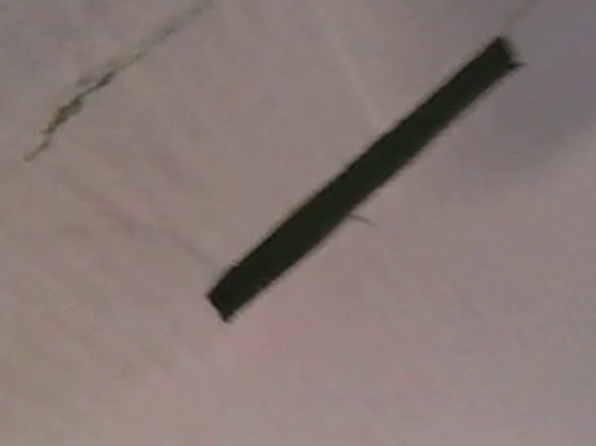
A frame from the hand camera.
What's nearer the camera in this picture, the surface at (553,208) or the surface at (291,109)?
the surface at (291,109)
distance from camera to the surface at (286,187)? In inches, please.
5.3 inches
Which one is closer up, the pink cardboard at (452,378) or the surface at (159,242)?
the surface at (159,242)
